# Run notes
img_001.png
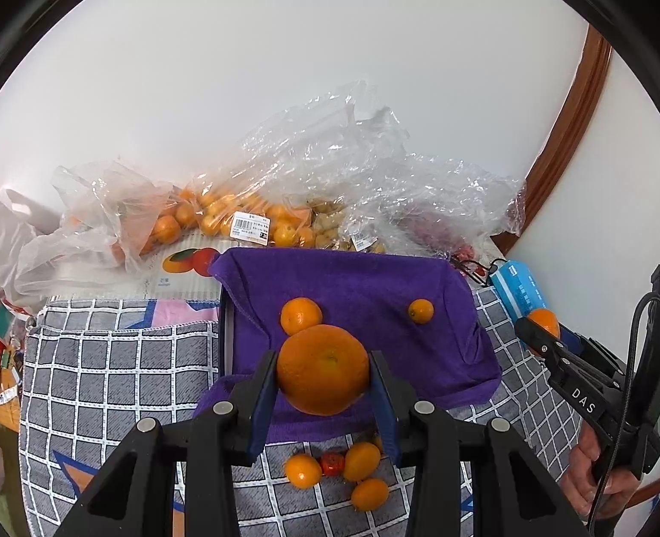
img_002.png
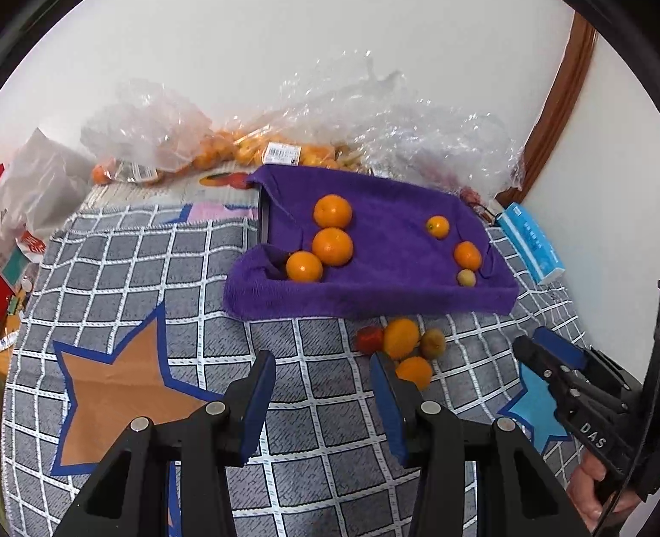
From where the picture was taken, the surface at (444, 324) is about 263 millimeters away.
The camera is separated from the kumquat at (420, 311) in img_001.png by 316 millimeters.
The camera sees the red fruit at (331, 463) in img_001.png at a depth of 185 millimeters.
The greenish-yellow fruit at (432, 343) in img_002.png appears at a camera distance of 222 millimeters.
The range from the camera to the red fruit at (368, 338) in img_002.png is 212 millimeters.
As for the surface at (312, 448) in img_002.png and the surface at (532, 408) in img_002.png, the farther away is the surface at (532, 408) in img_002.png.
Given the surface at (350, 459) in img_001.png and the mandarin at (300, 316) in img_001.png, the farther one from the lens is the mandarin at (300, 316) in img_001.png.
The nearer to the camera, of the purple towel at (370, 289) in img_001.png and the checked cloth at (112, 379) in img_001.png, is the checked cloth.
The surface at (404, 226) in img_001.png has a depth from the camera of 371 millimeters.
